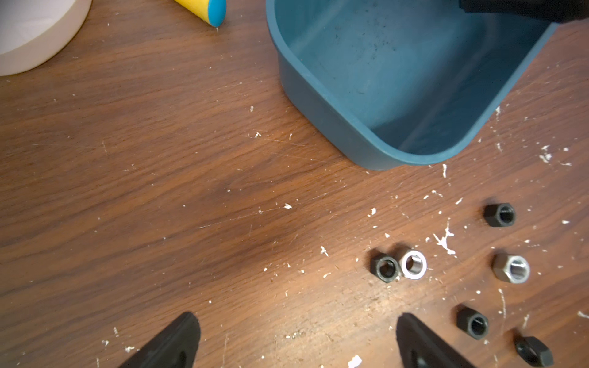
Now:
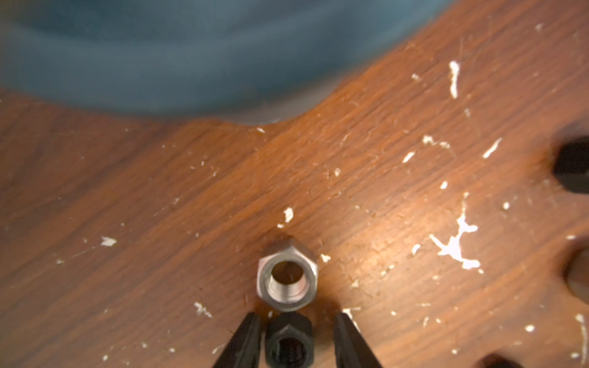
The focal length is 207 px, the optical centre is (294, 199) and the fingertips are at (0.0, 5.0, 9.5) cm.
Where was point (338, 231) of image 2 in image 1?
[394, 223]
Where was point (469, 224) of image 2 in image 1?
[450, 232]
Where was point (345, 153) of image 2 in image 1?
[401, 190]
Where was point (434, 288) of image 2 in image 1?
[434, 261]
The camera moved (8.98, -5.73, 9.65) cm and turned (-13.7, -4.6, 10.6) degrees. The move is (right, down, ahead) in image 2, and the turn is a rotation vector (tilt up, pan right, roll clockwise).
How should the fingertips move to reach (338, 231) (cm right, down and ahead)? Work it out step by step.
In image 1: (394, 223)
Lens distortion: small
With the camera's turn undone = (394, 223) rotated by (13.7, 4.6, -10.6) degrees = (415, 152)
Disparity in y = 152 - 231 = -79 px
Pixels from centre = 152 - 199 = -47 px
Depth = (focal length × move down - pixels from centre × move ahead) / disparity = (207 × (-5.73) - (-47) × 9.65) / (-79) = (-1186.11 - (-453.55)) / (-79) = -732.56 / (-79) = 9.3 cm
Right of the camera ≈ 1.9 cm
Down from the camera ≈ 1.3 cm
Offset = (right, down, depth) - fingertips = (1.9, 1.3, 9.3) - (0.0, 5.0, 9.5) = (1.9, -3.7, -0.2) cm
Between the fingers? no
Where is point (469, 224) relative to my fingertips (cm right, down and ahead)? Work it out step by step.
In image 1: (450, 232)
Lens distortion: small
With the camera's turn undone = (450, 232) rotated by (13.7, 4.6, -10.6) degrees = (478, 150)
Disparity in y = 150 - 224 = -74 px
Pixels from centre = 150 - 199 = -49 px
Depth = (focal length × move down - pixels from centre × move ahead) / disparity = (207 × (-5.73) - (-49) × 9.65) / (-74) = (-1186.11 - (-472.85)) / (-74) = -713.26 / (-74) = 9.6 cm
Right of the camera ≈ 8.1 cm
Down from the camera ≈ 1.0 cm
Offset = (right, down, depth) - fingertips = (8.1, 1.0, 9.6) - (0.0, 5.0, 9.5) = (8.1, -4.0, 0.1) cm
Between the fingers? no
